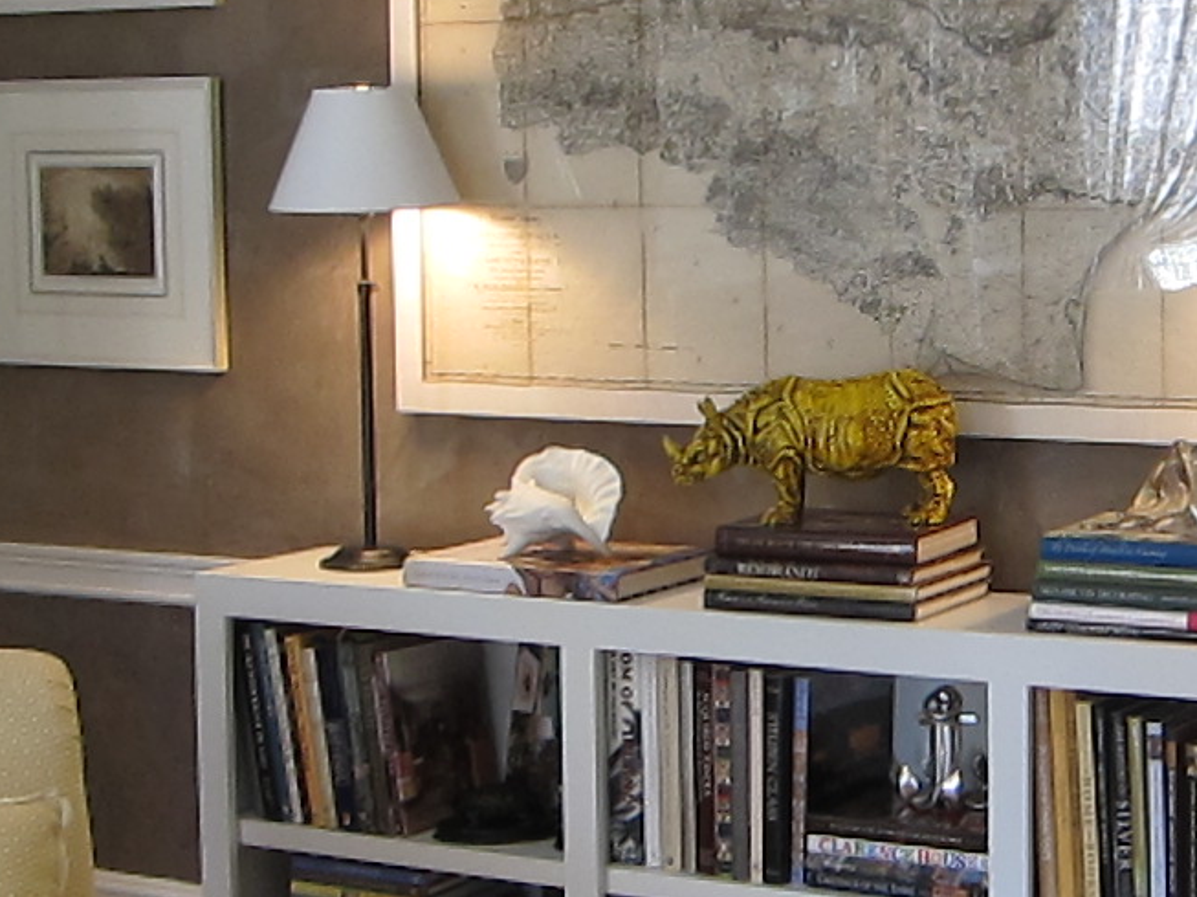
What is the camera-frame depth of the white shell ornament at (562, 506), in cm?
371.7
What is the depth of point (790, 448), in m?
3.539
